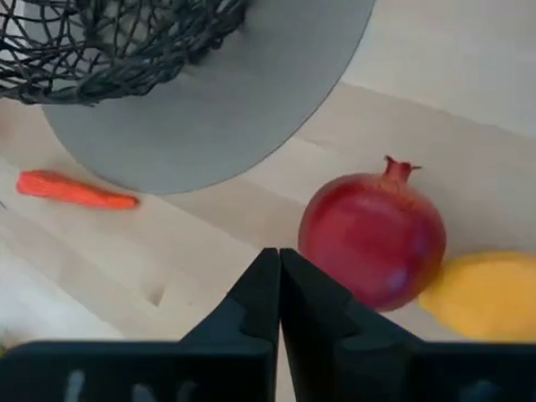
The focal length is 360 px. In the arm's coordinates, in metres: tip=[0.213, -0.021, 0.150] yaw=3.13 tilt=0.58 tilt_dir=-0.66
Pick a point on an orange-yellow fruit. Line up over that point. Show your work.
Orange-yellow fruit: pixel (506, 293)
Going straight down, the gripper lands at: (351, 228)
Gap right in the picture ≈ 0.074 m
Gap up in the picture ≈ -0.032 m
Picture right, in the arm's axes = (cos(yaw), sin(yaw)) = (cos(3.13), sin(3.13)) = (-1.000, 0.012)
Picture up, in the arm's axes = (-sin(yaw), cos(yaw)) = (-0.012, -1.000)
Move = gap right × picture right + gap up × picture up = 0.074 × (-1.000, 0.012) + (-0.032) × (-0.012, -1.000) = (-0.074, 0.033) m
New position = tip + move = (0.213, -0.021) + (-0.074, 0.033) = (0.139, 0.012) m
Length of the move = √((-0.074)² + 0.033²) = 0.081 m
Lined up before the move (within 0.02 m)? 0.081 ≥ 0.02, so no
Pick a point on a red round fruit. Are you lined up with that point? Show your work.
Red round fruit: pixel (372, 239)
Going straight down, the gripper lands at: (351, 228)
Gap right in the picture ≈ 0.011 m
Gap up in the picture ≈ -0.006 m
Picture right, in the arm's axes = (cos(yaw), sin(yaw)) = (cos(3.13), sin(3.13)) = (-1.000, 0.012)
Picture up, in the arm's axes = (-sin(yaw), cos(yaw)) = (-0.012, -1.000)
Move = gap right × picture right + gap up × picture up = 0.011 × (-1.000, 0.012) + (-0.006) × (-0.012, -1.000) = (-0.011, 0.006) m
New position = tip + move = (0.213, -0.021) + (-0.011, 0.006) = (0.202, -0.015) m
Length of the move = √((-0.011)² + 0.006²) = 0.013 m
Lined up (within 0.02 m)? 0.013 < 0.02, so yes
